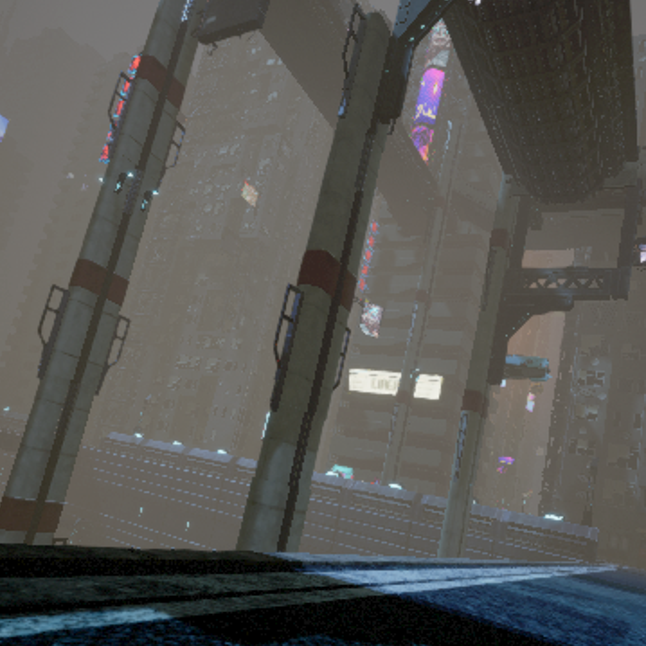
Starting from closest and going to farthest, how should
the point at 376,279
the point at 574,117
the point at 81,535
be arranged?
the point at 574,117
the point at 81,535
the point at 376,279

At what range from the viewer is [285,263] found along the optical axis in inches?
3074

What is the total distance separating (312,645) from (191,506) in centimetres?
5256

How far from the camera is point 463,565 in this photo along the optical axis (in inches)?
306

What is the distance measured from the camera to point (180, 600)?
2349 mm

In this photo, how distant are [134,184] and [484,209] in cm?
3635

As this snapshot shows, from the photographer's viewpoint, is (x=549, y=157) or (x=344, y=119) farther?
(x=549, y=157)

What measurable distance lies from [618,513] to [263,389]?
149ft

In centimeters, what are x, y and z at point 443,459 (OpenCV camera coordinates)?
(1148, 1318, 5376)

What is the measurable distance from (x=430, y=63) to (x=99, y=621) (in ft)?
247

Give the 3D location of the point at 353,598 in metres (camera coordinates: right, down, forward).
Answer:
(0.18, 1.64, 3.27)

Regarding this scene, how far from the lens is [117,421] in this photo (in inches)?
3015

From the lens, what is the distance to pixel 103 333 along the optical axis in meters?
22.6

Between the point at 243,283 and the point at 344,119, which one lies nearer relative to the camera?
the point at 344,119

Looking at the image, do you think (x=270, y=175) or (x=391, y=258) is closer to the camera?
(x=391, y=258)

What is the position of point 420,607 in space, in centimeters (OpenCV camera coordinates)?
(61, 179, 345)

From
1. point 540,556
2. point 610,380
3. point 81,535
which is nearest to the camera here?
point 540,556

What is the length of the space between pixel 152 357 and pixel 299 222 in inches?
1085

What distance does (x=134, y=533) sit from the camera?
53.1m

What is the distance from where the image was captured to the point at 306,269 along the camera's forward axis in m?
16.5

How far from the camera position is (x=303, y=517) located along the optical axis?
15909mm

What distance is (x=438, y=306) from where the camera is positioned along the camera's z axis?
194ft

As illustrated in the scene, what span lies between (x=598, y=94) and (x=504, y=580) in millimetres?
21334
